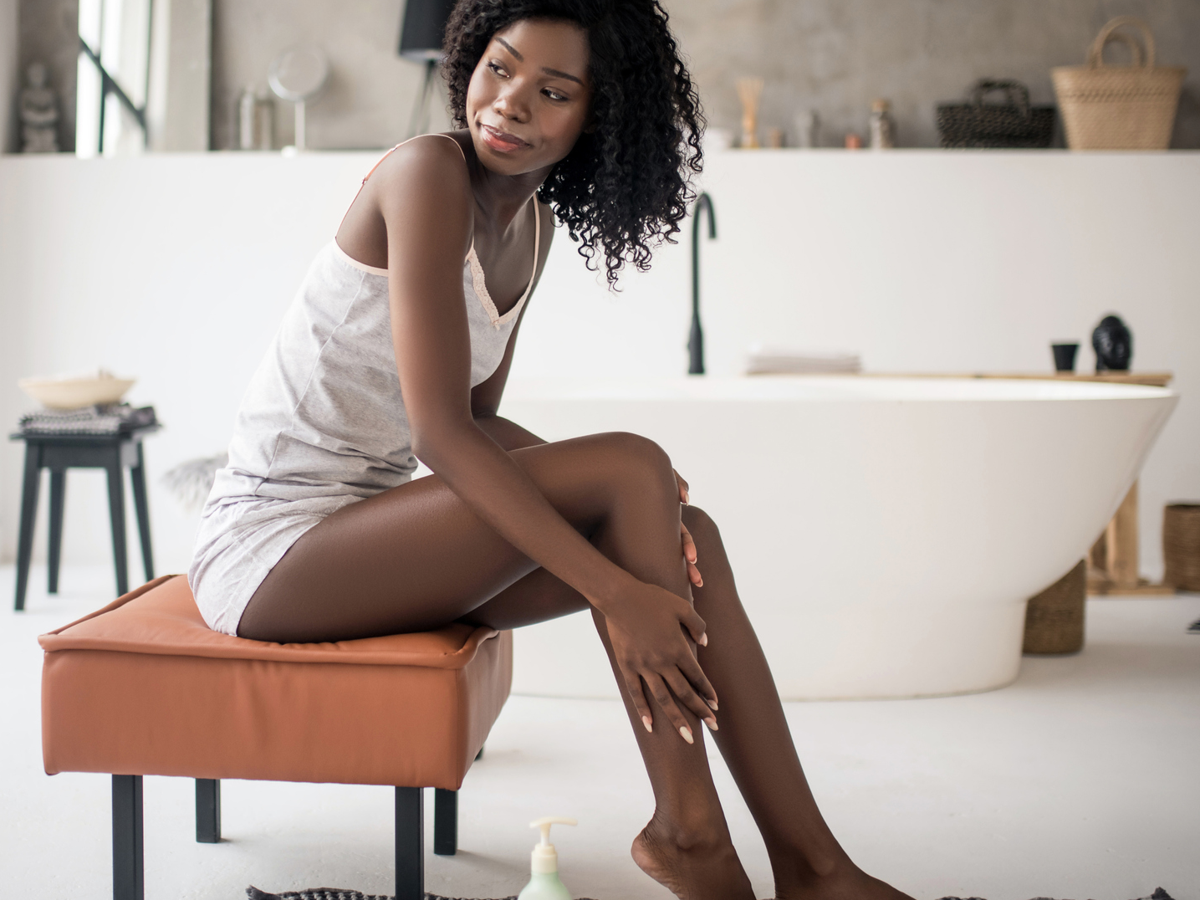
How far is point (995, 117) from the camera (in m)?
4.148
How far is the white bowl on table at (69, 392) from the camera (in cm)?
338.3
